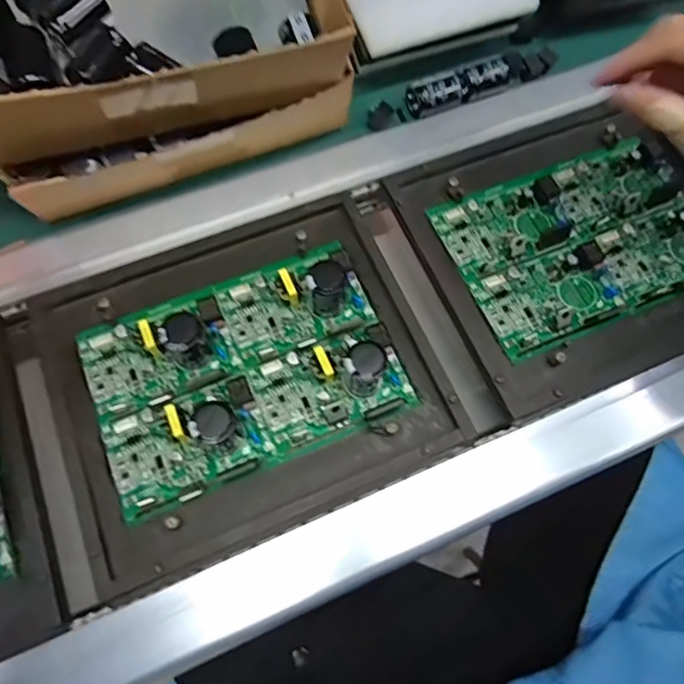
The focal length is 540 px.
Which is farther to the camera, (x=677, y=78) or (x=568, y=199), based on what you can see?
(x=568, y=199)

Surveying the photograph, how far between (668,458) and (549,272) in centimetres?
26.4

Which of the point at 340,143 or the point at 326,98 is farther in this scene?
the point at 340,143

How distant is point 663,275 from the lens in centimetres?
44.7

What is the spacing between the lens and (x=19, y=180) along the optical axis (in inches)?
15.35

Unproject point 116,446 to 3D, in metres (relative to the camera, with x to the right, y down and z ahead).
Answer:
(-0.160, 0.074, 0.380)

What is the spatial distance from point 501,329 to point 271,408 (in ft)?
0.620

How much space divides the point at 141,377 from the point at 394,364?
19.0cm

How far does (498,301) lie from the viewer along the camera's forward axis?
1.417 ft

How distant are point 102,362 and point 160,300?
6.4cm

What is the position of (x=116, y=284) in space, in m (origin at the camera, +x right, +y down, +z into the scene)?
(-0.178, -0.046, 0.424)

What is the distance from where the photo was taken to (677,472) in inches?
21.61

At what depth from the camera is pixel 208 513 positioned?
1.185 feet

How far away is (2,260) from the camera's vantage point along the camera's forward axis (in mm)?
419

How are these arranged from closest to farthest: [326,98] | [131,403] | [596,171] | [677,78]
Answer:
[677,78], [131,403], [326,98], [596,171]

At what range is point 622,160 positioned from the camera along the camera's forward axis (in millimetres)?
482

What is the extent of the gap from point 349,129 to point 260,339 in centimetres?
21.9

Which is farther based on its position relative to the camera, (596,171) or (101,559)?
(596,171)

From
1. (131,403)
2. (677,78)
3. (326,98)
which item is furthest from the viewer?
(326,98)

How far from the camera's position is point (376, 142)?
483 millimetres

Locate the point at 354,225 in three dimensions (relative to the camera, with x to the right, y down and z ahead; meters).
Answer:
(0.011, -0.097, 0.447)

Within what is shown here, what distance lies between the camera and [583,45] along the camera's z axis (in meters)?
0.564

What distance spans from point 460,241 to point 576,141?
0.517ft
